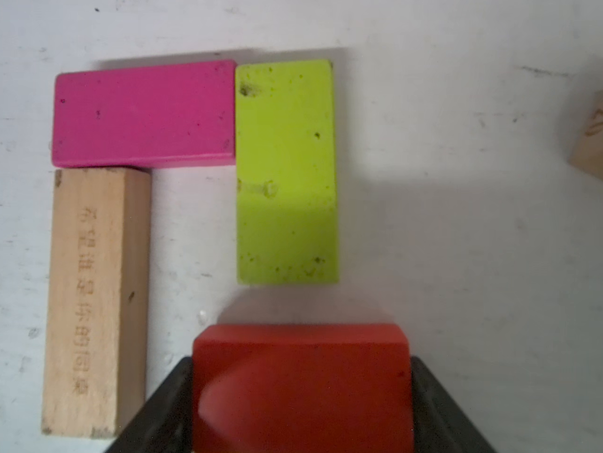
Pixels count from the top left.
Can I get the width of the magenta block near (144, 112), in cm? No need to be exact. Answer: Somewhere near 3 cm.
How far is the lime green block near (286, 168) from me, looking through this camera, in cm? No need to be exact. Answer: That's 9 cm.
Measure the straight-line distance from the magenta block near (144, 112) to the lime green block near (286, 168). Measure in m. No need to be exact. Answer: Close to 0.05 m.
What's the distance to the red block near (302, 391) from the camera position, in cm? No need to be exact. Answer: Its depth is about 8 cm.
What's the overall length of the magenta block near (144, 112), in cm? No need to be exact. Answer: I make the magenta block near (144, 112) about 6 cm.
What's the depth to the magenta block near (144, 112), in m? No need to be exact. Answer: The magenta block near (144, 112) sits about 0.10 m away.
